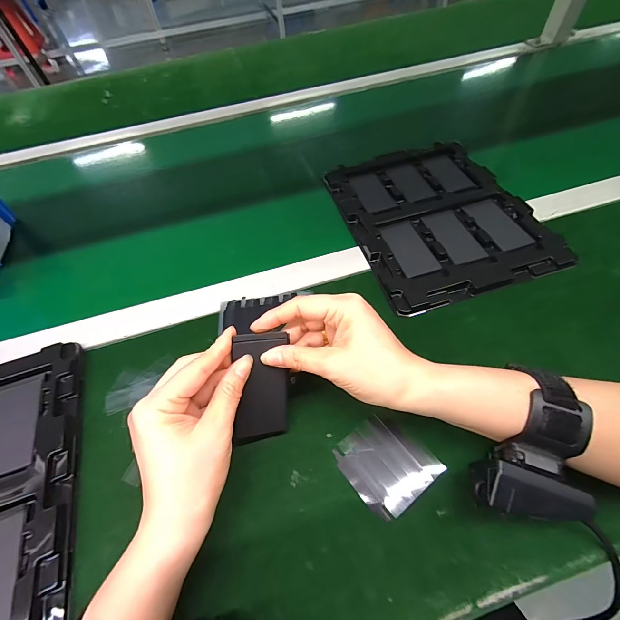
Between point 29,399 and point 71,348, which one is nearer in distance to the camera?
point 29,399

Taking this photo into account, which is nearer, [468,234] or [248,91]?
[468,234]

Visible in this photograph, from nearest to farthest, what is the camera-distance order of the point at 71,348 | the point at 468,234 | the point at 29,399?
the point at 29,399, the point at 71,348, the point at 468,234

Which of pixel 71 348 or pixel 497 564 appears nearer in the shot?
pixel 497 564

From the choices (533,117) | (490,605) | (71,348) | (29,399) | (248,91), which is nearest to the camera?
(490,605)

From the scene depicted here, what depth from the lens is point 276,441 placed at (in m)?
0.287

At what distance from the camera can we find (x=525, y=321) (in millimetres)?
328

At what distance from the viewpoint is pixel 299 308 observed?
0.241 metres

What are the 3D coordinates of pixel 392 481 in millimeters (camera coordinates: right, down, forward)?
(66, 137, 261)

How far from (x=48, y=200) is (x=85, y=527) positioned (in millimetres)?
479

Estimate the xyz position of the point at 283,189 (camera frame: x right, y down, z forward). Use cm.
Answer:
(-4.2, -18.7, 50.6)

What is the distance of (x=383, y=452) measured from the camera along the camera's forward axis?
272 mm

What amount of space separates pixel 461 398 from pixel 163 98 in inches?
32.31

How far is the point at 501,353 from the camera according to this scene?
0.317m

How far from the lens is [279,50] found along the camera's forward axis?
811mm

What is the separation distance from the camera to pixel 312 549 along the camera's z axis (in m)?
0.239

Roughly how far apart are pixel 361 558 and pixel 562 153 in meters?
1.407

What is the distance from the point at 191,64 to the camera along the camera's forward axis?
79.8 centimetres

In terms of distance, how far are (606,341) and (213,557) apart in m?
0.401

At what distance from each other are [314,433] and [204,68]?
0.884 m

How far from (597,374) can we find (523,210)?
8.71 inches

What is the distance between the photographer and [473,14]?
2.371ft

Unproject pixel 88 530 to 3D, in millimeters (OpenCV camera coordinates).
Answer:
(-180, 179, 263)
